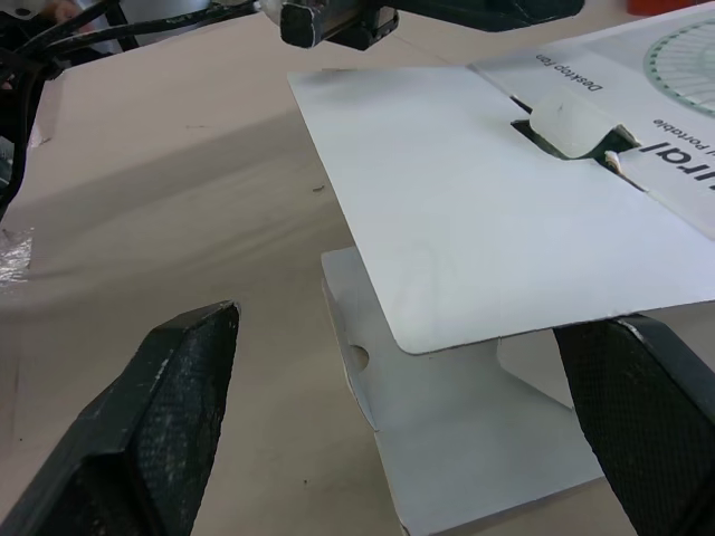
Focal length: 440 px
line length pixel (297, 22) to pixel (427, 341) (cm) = 13
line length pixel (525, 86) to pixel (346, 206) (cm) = 11
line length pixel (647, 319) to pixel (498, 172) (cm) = 6
